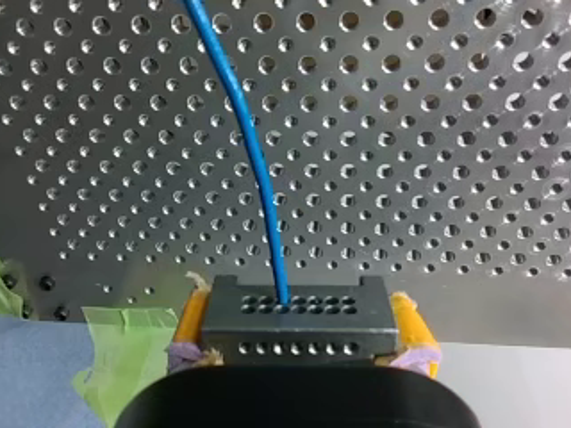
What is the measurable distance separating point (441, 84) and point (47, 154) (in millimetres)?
223

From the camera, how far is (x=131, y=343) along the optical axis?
1.341 feet

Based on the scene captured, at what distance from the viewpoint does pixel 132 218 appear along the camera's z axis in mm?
338

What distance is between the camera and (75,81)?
11.28 inches

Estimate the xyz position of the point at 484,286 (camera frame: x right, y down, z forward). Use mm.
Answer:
(125, 46, 336)

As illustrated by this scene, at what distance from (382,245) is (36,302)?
0.26m

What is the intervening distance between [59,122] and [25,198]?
6.6cm

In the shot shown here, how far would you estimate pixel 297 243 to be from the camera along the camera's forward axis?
0.33m

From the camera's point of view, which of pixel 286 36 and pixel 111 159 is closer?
pixel 286 36

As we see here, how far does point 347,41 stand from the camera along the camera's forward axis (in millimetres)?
256

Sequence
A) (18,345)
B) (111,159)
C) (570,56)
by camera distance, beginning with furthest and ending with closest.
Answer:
(18,345) → (111,159) → (570,56)

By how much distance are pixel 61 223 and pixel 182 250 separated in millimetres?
79

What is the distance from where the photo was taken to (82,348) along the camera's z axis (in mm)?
491

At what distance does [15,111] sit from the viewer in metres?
0.30

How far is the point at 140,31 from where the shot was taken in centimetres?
26.6

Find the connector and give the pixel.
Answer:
(300, 309)

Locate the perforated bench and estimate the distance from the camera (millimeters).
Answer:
(491, 134), 275 millimeters

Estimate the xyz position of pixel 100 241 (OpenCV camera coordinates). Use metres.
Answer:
(-0.122, 0.018, 0.356)

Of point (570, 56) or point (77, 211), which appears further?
point (77, 211)
